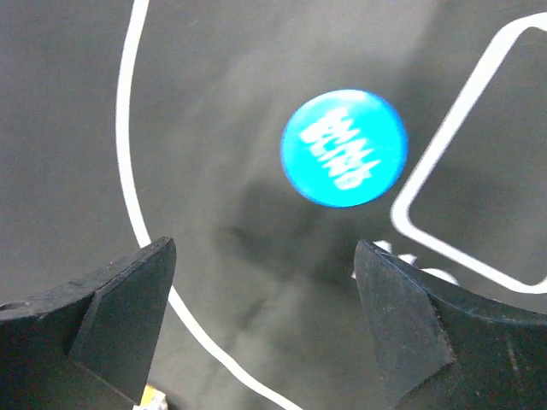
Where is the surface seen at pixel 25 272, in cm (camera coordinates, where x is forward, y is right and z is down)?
(23.5, -17.4, 4.8)

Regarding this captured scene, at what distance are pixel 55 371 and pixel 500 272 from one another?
0.162 metres

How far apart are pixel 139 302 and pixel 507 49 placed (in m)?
0.158

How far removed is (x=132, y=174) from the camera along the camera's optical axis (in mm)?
187

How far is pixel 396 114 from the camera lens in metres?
0.140

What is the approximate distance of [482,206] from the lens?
13.9cm

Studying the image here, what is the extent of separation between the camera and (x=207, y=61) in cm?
15.8

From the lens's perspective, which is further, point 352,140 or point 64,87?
point 64,87

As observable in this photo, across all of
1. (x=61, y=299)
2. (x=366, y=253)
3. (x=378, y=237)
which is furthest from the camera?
(x=378, y=237)

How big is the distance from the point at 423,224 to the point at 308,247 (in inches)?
2.11

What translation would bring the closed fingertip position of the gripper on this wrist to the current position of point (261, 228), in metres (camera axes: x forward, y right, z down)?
(0.023, -0.002, -0.006)

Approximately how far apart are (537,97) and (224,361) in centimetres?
20.1

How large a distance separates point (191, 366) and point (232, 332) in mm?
42

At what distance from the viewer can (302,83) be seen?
0.148 metres

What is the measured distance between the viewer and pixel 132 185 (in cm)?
18.9

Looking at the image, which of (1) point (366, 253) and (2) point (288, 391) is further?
(2) point (288, 391)

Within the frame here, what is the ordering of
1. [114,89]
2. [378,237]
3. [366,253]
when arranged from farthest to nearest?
1. [114,89]
2. [378,237]
3. [366,253]

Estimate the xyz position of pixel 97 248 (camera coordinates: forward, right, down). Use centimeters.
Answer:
(20.9, -10.9, 2.8)

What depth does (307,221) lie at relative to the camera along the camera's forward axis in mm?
164

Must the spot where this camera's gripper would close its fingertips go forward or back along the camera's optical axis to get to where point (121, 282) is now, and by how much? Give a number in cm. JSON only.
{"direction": "back", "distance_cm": 5.5}

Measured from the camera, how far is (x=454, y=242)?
14.6 cm

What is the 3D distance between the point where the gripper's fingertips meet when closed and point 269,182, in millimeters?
33

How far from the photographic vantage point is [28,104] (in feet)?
0.644

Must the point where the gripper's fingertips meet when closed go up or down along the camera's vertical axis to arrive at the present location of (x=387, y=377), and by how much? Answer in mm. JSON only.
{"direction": "down", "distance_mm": 37}

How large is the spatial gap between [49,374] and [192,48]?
5.63 inches

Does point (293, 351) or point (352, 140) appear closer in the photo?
point (352, 140)

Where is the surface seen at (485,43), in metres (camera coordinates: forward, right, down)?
(0.125, 0.080, -0.060)
